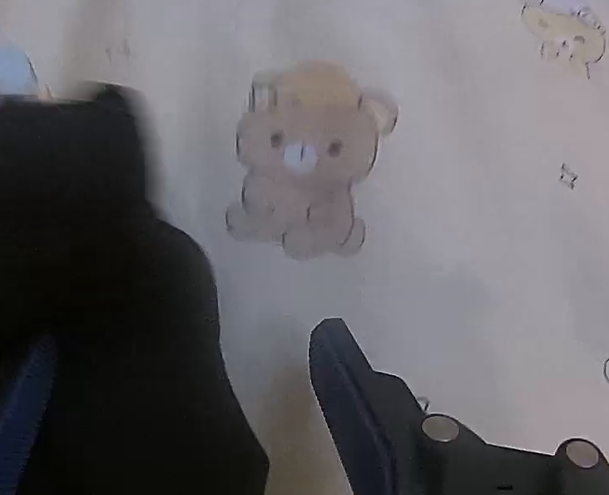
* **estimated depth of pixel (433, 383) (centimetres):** 12.2
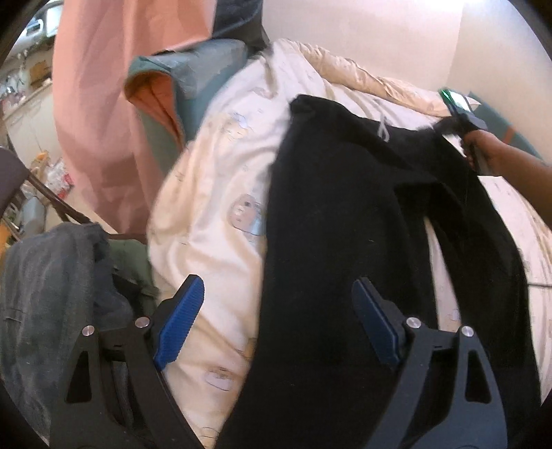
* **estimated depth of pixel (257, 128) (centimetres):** 29.2
